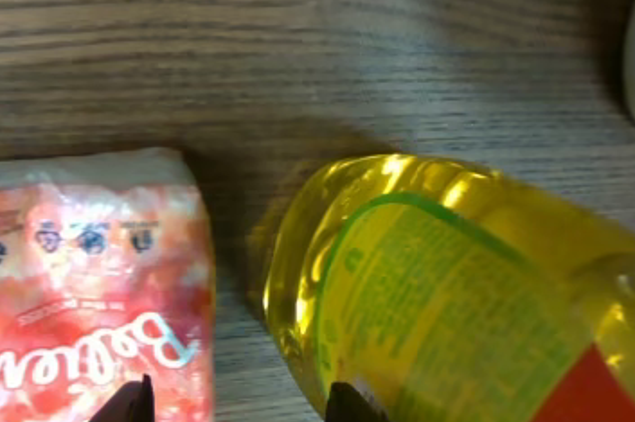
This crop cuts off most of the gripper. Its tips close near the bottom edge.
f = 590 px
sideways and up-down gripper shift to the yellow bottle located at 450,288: 31 mm right, 24 mm up
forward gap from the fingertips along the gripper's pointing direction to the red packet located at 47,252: 13 mm
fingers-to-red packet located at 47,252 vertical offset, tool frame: 22 mm up
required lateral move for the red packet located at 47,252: left
